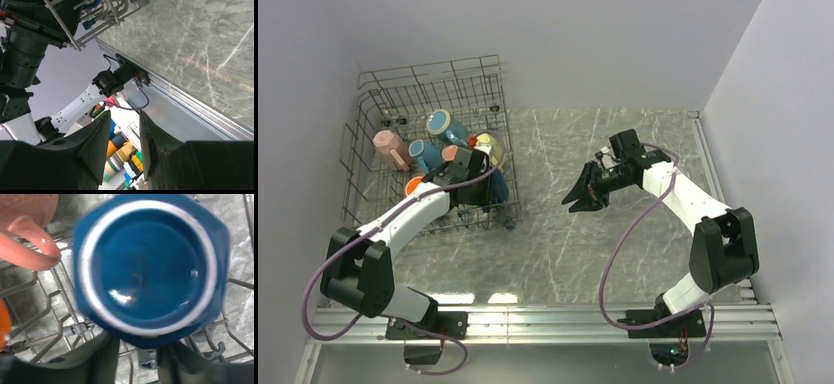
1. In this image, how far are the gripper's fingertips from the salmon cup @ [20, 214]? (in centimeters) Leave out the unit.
11.2
